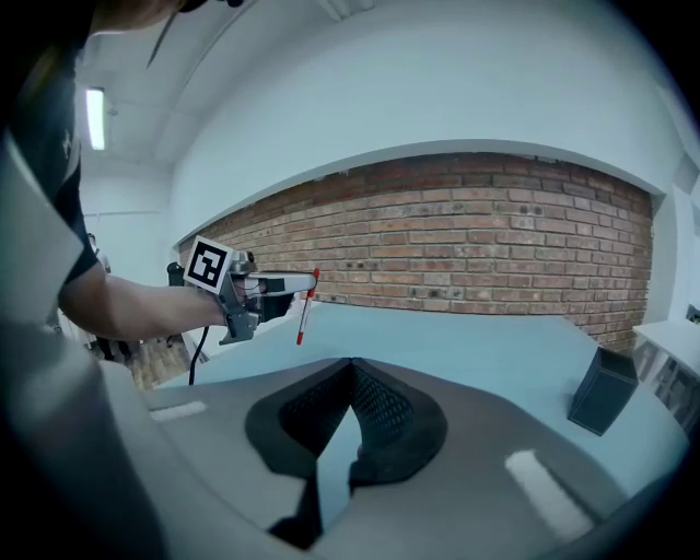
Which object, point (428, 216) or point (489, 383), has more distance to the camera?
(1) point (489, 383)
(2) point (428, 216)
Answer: 2
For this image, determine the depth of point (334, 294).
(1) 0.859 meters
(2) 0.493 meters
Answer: 1
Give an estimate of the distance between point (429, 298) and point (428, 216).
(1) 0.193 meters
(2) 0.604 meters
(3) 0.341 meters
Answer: 3
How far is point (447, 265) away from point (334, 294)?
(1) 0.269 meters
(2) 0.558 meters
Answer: 2
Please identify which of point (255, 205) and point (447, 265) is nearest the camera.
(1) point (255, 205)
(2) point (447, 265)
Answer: 2
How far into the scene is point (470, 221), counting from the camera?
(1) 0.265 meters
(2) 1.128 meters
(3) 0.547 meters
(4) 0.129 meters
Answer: 3
